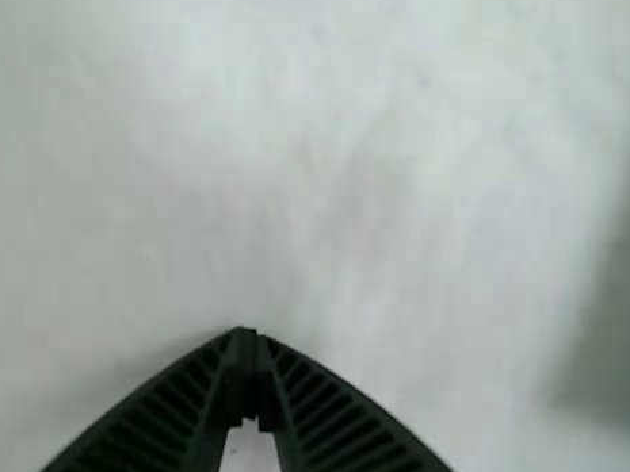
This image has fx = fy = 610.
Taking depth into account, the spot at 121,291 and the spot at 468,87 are 8 centimeters apart.
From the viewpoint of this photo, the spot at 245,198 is 12 centimeters away.
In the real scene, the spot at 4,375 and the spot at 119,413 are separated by 5 centimeters, point to point.
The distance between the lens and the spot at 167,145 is 12 centimeters.
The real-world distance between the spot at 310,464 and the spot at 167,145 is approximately 7 centimeters.
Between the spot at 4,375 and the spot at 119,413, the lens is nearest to the spot at 119,413.
